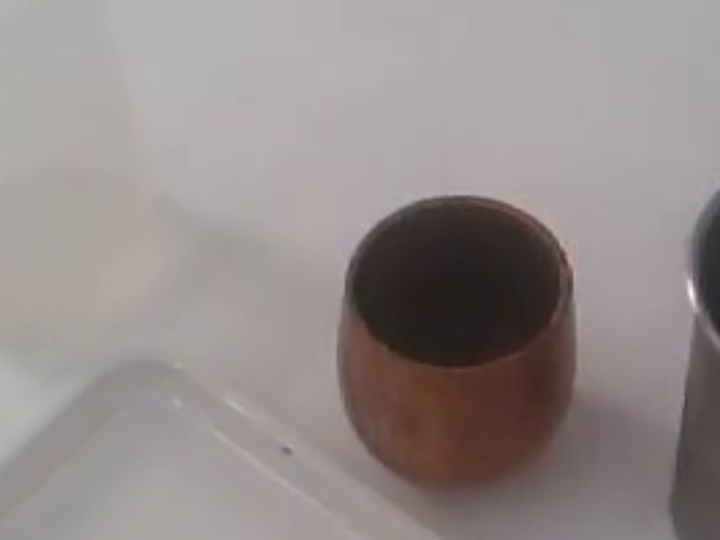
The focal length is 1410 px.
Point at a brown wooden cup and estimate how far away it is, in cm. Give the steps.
Location: (457, 326)
Opposite edges: (457, 196), (457, 484)
Size in pixels = 484 - 196 = 288 px
Real size ~ 8.6 cm
Distance = focal length * real size / size in pixels = 1410 * 8.6 / 288 = 42.1 cm
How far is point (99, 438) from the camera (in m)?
0.467
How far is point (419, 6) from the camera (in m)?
0.578
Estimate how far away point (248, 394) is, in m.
0.478
